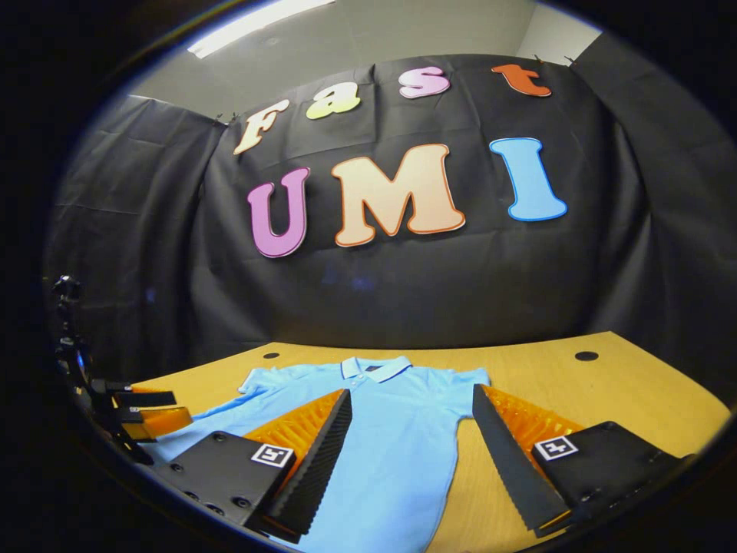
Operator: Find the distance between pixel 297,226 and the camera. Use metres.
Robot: Around 0.746 metres.
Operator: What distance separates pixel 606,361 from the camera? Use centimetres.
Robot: Pixel 606,361 sits about 28.5 centimetres away.
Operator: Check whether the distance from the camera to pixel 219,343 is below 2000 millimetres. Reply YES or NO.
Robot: YES
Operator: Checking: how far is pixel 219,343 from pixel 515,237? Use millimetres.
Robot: The distance is about 1196 millimetres.
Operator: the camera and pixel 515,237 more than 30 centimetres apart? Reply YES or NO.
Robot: YES
